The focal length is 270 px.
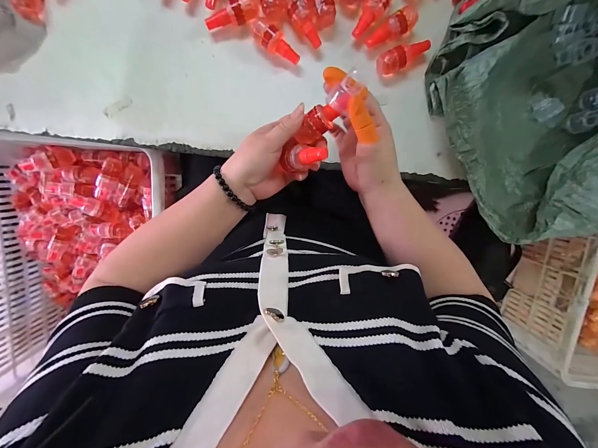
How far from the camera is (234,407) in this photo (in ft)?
0.581

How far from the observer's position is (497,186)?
0.431m

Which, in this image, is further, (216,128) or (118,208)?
(118,208)

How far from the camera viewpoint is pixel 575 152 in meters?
0.395

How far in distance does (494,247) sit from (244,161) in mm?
676

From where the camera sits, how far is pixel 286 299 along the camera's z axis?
9.76 inches

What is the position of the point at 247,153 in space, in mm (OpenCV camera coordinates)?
(-58, -80, 305)

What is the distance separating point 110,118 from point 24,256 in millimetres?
528

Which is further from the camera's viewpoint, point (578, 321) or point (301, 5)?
point (578, 321)

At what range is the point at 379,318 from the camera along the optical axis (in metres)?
0.215

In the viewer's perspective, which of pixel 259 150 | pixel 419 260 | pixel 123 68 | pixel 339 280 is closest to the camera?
pixel 339 280

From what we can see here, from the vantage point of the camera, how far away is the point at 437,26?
0.405 meters

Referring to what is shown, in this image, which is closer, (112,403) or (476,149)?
(112,403)

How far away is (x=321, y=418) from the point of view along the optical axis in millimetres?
171

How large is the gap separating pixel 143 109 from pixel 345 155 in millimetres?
313

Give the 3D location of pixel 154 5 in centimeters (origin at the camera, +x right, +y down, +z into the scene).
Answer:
(-20.7, -31.3, 38.2)

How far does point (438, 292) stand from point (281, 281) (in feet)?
0.684

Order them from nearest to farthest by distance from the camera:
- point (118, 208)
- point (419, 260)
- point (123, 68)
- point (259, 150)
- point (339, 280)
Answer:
point (339, 280), point (259, 150), point (419, 260), point (123, 68), point (118, 208)

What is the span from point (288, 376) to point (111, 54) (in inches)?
19.26

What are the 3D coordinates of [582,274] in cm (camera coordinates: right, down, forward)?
(63.8, 11.4, 60.2)

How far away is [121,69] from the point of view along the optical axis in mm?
396

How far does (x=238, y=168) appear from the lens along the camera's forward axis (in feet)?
1.008

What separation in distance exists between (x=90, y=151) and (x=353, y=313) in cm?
56.9
